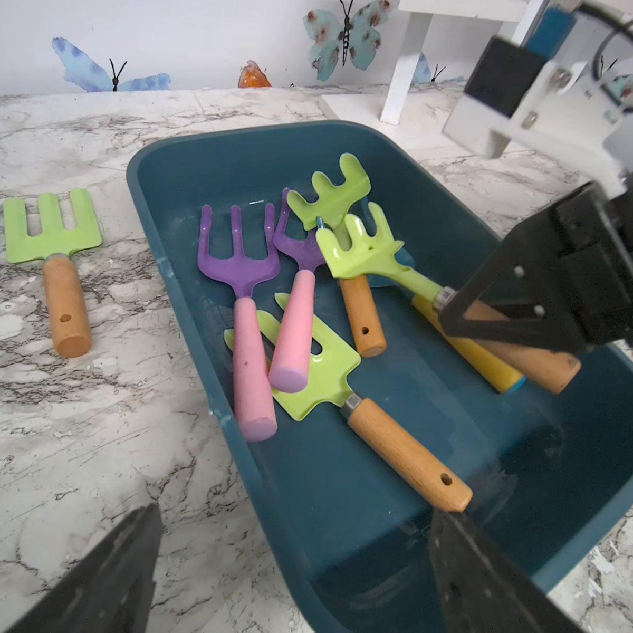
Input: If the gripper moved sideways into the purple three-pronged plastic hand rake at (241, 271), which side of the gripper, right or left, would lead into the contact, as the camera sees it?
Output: left
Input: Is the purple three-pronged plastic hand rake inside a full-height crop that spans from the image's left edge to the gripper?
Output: yes
